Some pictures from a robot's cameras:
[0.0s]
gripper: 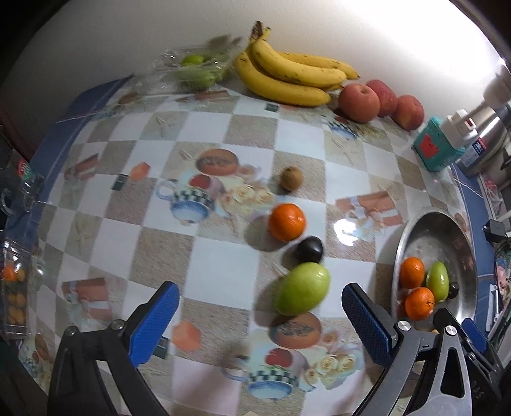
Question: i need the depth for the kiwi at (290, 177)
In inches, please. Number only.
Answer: 7.8

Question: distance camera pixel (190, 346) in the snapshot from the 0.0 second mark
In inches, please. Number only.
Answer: 6.0

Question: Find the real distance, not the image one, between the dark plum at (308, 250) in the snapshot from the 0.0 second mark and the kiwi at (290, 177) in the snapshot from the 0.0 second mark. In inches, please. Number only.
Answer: 3.0

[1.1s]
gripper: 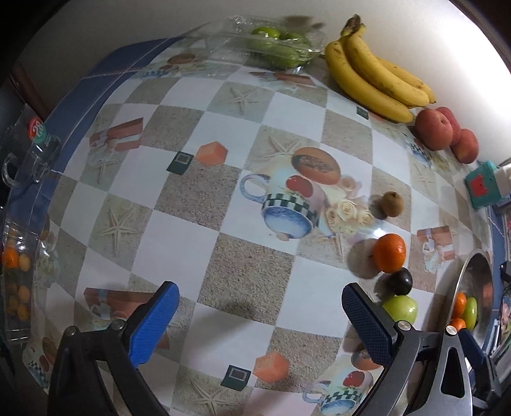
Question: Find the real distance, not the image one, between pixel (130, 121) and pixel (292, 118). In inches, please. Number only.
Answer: 7.9

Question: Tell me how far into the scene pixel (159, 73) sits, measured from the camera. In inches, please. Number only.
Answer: 8.2

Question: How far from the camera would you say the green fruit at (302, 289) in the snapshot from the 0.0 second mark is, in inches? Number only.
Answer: 5.8

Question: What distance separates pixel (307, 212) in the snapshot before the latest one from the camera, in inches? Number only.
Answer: 8.2

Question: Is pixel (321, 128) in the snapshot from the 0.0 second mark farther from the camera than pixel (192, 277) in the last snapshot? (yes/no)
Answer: Yes.

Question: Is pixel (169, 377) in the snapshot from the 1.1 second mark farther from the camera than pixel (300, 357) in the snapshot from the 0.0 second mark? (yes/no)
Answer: No.

